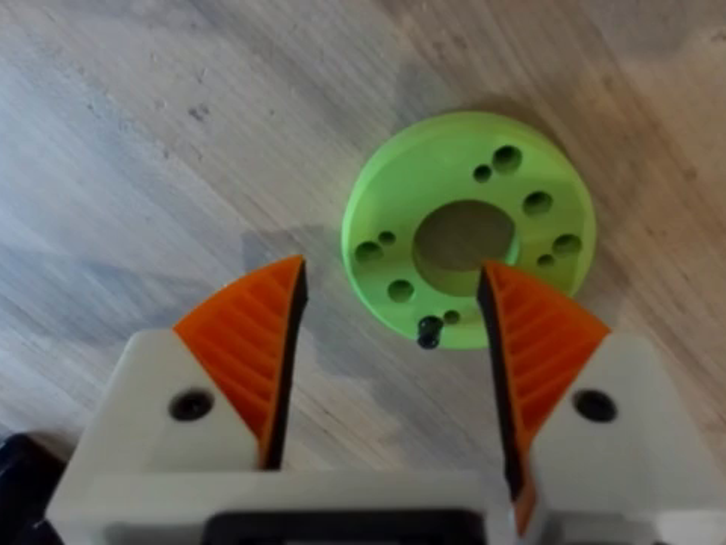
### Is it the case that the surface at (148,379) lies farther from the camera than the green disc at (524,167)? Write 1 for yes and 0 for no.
0

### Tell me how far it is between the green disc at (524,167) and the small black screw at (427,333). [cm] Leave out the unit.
6.9

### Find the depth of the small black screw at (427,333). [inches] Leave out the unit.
8.0

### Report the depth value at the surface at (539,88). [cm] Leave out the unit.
19.1

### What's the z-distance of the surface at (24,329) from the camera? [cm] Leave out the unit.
25.9

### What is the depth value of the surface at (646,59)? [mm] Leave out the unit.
184

